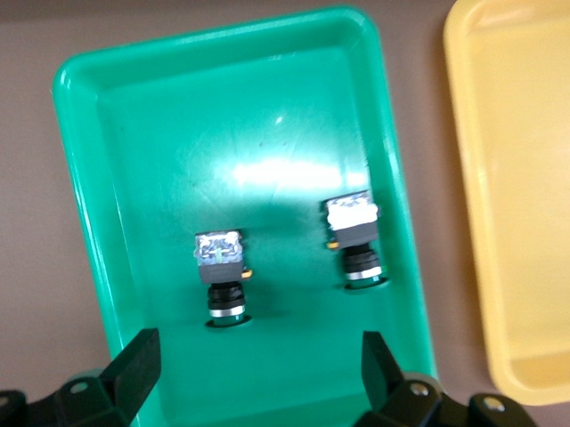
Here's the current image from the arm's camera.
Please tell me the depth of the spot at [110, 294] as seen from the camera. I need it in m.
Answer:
The depth is 0.268m.
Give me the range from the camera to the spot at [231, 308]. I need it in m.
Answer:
The camera is 0.264m from the spot at [231, 308].
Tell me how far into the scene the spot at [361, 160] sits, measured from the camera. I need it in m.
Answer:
Roughly 0.288m.
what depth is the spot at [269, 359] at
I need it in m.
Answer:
Somewhere near 0.295m.
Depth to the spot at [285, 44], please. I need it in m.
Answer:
Approximately 0.275m.
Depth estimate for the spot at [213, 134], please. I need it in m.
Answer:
About 0.285m from the camera.
